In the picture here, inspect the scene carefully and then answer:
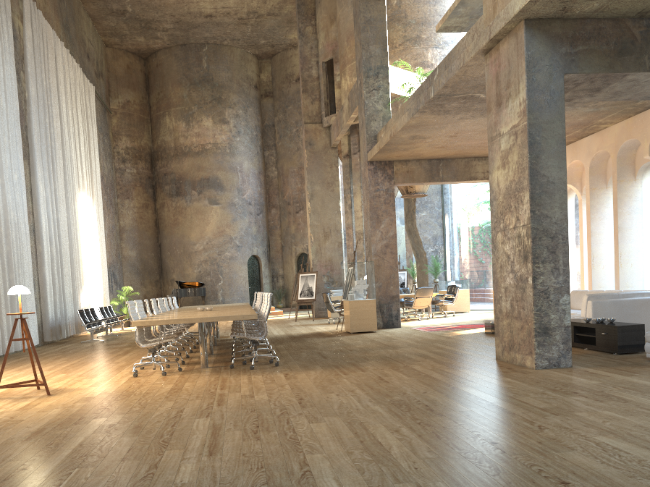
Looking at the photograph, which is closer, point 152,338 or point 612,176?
point 152,338

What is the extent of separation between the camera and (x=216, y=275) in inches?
1083

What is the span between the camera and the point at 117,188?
27477mm

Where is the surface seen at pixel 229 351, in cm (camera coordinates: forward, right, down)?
(1124, -171, 193)

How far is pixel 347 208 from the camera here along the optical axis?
23.0 metres

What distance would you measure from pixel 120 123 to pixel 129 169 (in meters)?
1.94

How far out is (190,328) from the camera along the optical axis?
62.5ft

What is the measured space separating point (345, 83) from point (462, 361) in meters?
13.0

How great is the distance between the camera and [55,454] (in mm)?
4305

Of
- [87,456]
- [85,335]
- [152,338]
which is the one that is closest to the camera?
[87,456]

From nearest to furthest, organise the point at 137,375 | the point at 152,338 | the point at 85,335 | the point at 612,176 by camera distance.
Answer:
the point at 137,375 < the point at 152,338 < the point at 612,176 < the point at 85,335

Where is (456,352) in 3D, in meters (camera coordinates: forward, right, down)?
(9.15, 1.91, 1.58)

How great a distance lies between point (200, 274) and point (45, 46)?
12.0 m

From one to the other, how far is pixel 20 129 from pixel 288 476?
1390cm

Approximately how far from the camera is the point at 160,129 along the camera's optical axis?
28.6m

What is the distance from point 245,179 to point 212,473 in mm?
25378

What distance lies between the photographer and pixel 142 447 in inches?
172

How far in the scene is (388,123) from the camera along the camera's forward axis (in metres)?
13.9

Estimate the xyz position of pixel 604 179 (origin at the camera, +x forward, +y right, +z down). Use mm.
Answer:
(13652, 5804, -1295)

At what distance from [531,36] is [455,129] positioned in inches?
195

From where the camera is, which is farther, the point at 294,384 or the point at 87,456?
the point at 294,384

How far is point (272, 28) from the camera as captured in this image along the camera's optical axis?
2712cm
